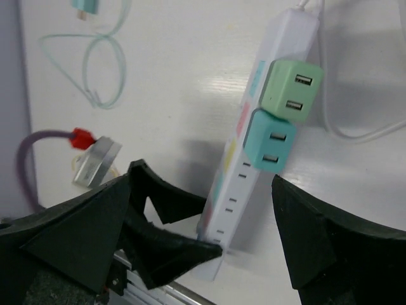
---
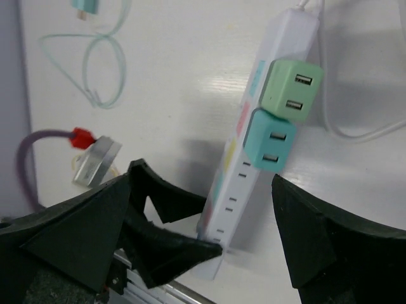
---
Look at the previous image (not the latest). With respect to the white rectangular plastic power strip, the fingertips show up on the left side of the frame.
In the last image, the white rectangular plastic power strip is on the right.
